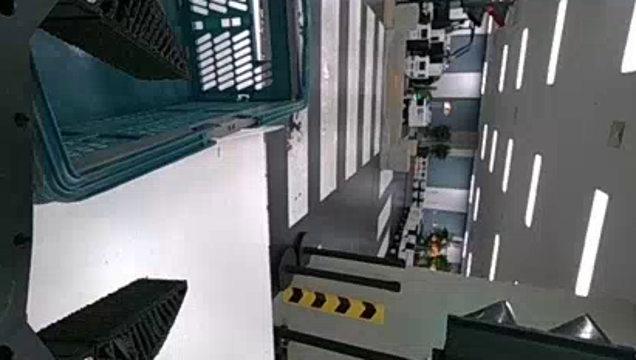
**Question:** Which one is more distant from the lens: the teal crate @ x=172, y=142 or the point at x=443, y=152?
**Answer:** point at x=443, y=152

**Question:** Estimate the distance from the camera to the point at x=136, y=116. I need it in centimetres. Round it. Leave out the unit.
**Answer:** 33

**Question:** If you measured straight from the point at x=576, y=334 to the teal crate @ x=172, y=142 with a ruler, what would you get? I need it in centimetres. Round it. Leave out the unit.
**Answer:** 196

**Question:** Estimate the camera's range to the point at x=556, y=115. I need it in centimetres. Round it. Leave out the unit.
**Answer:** 497

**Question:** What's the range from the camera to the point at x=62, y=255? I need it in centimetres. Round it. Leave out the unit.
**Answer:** 30

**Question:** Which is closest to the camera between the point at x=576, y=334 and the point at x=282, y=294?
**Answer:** point at x=576, y=334

